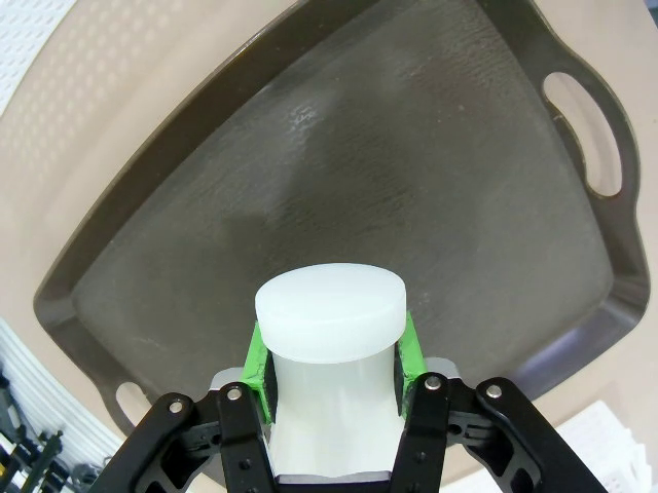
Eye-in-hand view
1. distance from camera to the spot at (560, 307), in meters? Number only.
0.226
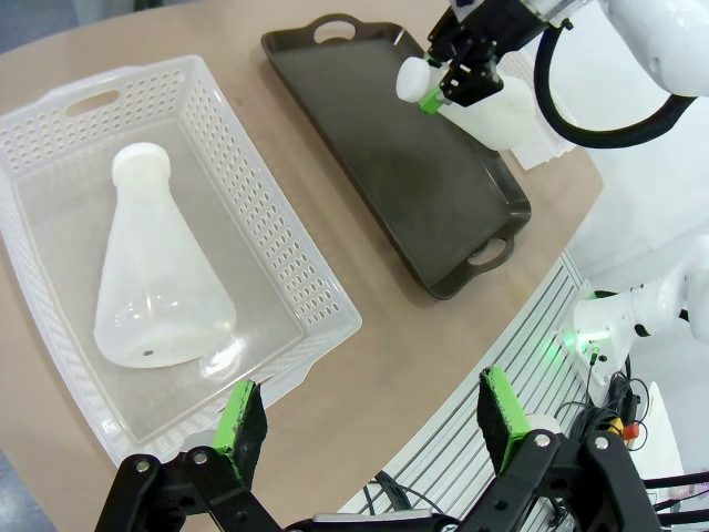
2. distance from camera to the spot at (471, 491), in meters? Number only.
0.572
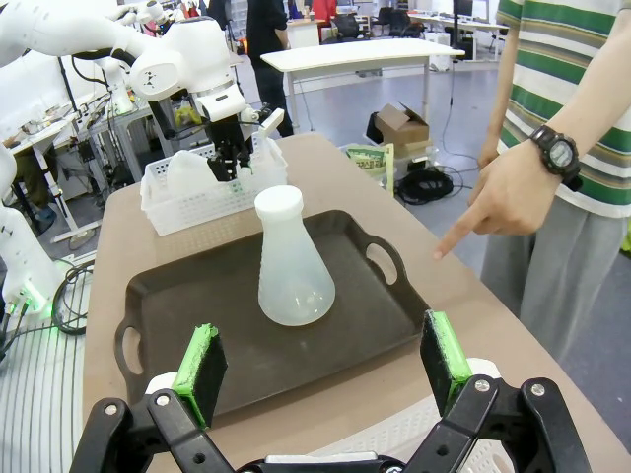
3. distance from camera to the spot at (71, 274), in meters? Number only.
0.777
